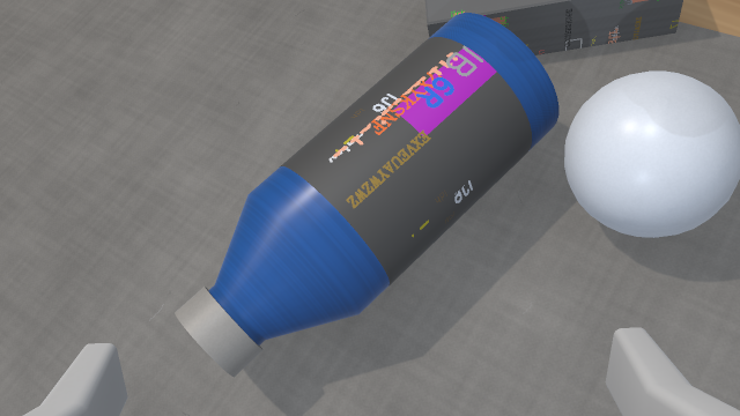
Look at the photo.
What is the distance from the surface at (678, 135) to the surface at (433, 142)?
~7 centimetres
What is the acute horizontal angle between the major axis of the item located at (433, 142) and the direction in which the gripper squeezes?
~41°
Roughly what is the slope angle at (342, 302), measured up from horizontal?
~82°
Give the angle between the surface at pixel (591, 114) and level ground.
~48°
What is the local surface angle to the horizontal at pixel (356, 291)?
~79°
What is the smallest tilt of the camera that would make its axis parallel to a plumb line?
~33°
